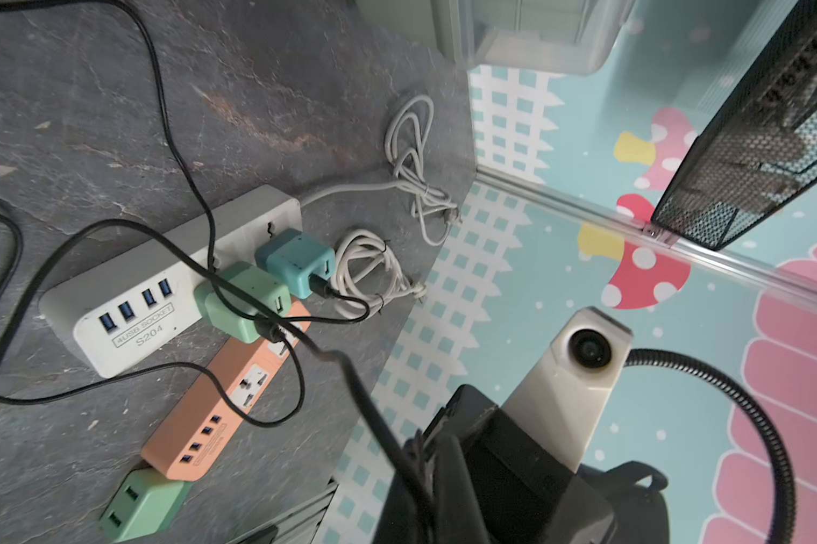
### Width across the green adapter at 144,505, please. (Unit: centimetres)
About 4.8 centimetres

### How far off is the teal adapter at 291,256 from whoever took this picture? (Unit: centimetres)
About 26.8 centimetres

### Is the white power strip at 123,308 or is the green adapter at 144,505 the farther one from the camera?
The green adapter

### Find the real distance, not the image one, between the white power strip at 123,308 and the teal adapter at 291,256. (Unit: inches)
About 3.9 inches

